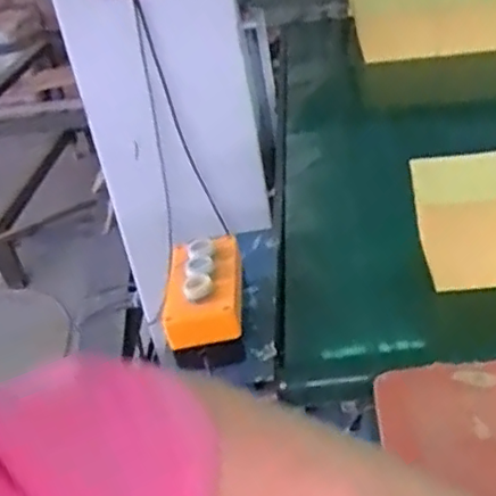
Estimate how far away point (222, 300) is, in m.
0.74
